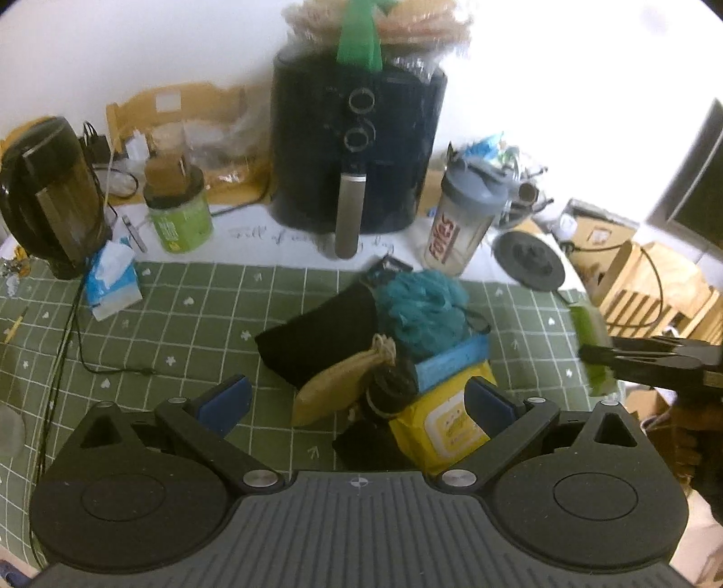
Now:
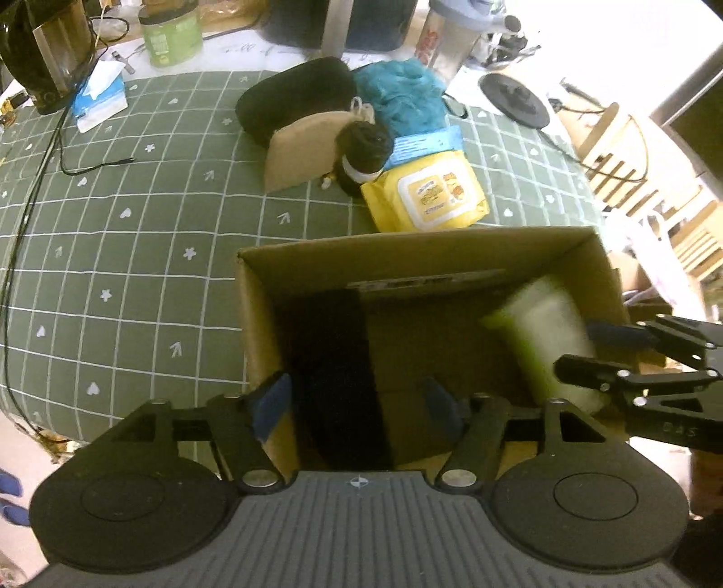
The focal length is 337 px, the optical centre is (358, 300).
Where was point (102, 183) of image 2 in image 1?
[127, 391]
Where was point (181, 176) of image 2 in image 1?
hidden
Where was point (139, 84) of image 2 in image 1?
[152, 269]
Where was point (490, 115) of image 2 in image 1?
[506, 289]
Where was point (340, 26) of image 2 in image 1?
[352, 221]
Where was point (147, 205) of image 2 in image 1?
hidden
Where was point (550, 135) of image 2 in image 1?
[565, 292]
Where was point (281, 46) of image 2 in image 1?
[292, 230]
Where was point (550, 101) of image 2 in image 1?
[562, 245]
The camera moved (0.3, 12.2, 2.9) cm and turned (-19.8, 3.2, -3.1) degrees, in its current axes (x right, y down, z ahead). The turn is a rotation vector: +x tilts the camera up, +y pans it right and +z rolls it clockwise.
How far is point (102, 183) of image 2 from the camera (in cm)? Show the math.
Match in image 1: (127, 391)
Lens distortion: too large to triangulate
Depth ≈ 29.9 cm
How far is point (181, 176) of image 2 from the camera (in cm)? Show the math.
Match in image 1: hidden, so can't triangulate
Depth ≈ 32.1 cm
